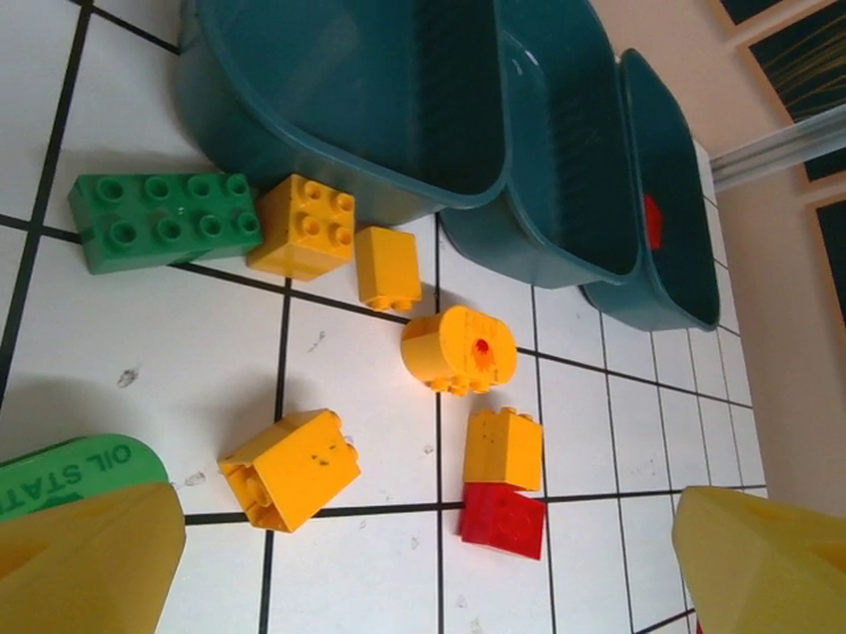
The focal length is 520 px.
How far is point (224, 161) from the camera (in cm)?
22.5
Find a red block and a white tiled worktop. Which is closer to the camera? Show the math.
Red block: at (502, 519), depth ~ 28.3 cm
White tiled worktop: at (358, 569), depth ~ 24.3 cm
Compare the depths: 24.3 < 28.3
Answer: white tiled worktop
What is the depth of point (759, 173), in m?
0.797
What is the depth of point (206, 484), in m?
0.205
